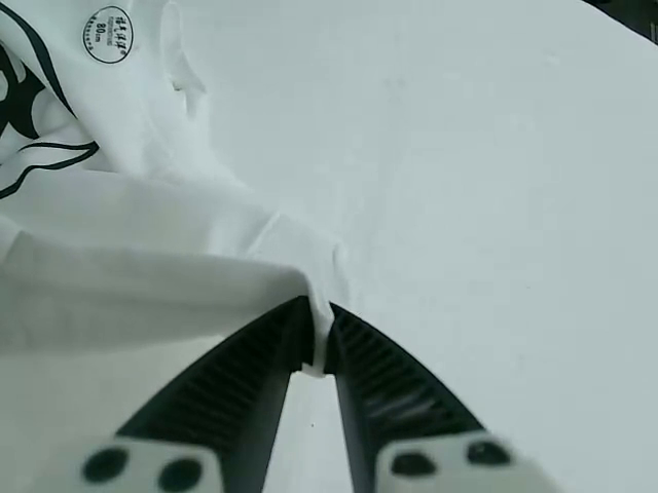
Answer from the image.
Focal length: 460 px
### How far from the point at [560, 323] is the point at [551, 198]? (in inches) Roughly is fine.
4 in

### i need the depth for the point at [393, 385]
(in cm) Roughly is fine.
10 cm

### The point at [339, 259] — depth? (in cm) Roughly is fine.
26 cm

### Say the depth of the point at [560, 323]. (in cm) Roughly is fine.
31 cm

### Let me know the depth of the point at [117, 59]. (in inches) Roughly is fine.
9 in

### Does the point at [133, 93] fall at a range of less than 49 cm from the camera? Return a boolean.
true

